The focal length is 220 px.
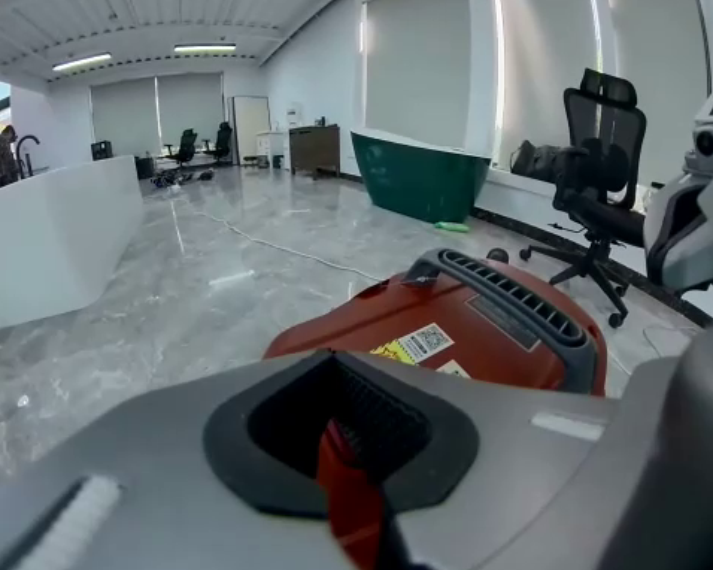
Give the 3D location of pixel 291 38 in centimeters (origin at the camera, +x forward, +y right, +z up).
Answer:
(267.6, -117.0, 481.8)

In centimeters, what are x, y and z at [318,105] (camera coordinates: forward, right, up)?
(296.3, -58.4, 298.6)

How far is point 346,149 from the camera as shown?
2.907 m

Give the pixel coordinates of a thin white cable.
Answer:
(312, 257)

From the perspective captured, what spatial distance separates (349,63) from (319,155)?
4.683 feet

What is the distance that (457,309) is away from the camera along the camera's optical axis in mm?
165

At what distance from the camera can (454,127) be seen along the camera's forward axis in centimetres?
177.6

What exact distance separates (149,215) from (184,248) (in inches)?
42.37

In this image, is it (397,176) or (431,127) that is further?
(431,127)

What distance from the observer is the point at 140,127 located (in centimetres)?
316.2

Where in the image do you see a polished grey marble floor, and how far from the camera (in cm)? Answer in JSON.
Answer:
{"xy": [212, 299], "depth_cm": 76.7}

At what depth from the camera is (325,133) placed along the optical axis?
8.912ft

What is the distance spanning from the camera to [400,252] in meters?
1.182

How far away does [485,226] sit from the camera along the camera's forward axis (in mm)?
1642

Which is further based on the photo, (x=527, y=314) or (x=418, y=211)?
(x=418, y=211)

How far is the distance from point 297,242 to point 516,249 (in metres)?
1.388

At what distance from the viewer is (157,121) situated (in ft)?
10.947

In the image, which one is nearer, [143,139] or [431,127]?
[431,127]

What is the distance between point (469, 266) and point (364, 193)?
242.0 centimetres

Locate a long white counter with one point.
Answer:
(49, 243)

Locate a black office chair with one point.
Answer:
(597, 193)
